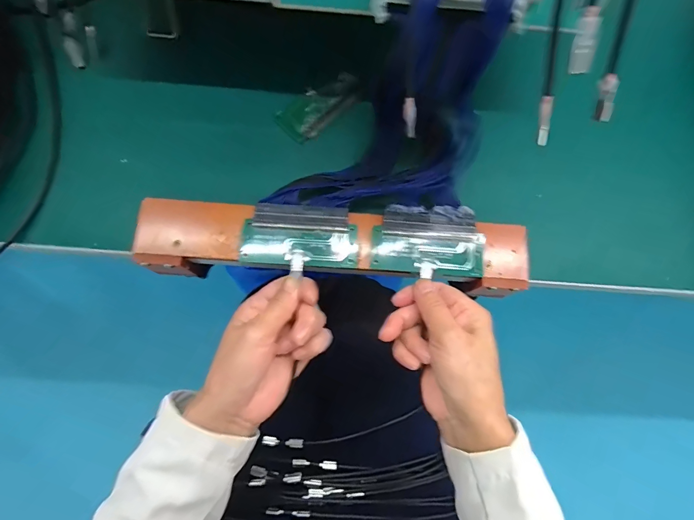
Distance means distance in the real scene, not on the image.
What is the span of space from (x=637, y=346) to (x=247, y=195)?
60.53 inches

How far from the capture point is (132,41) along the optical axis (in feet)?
1.22

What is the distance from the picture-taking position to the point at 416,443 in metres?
0.40

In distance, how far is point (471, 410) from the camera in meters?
0.25

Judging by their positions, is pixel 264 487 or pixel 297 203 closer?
pixel 297 203

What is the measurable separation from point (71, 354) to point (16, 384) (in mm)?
221

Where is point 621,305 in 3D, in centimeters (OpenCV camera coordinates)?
(99.1, 16.3, 130.6)

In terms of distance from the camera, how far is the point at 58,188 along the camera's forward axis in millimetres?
319

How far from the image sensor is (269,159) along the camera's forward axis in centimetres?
35.3

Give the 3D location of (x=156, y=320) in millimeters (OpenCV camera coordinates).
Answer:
(-781, 248, 1477)

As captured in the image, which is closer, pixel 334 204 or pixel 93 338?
pixel 334 204

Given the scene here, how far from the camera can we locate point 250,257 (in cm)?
30.8

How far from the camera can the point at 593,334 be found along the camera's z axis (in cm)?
140.4

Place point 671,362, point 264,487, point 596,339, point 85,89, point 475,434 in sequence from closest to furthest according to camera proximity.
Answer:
point 475,434 → point 85,89 → point 264,487 → point 671,362 → point 596,339

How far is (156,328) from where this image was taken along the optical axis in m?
1.49

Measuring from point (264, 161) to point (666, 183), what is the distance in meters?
0.40

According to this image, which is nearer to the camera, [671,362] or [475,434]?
[475,434]

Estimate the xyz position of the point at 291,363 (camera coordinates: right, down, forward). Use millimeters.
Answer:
(-46, 86, 300)

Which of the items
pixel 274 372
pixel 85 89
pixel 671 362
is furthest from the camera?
pixel 671 362

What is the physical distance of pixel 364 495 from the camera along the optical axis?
375 millimetres

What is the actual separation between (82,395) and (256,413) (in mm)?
1671

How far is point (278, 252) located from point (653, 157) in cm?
39.4

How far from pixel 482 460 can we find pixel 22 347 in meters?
1.69
